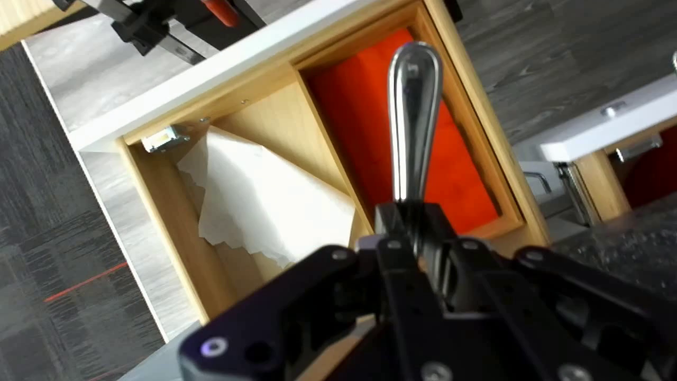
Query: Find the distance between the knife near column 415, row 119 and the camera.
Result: It's about 156 millimetres away.
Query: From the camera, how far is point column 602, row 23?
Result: About 1097 millimetres.
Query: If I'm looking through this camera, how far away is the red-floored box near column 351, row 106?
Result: Depth: 466 millimetres.
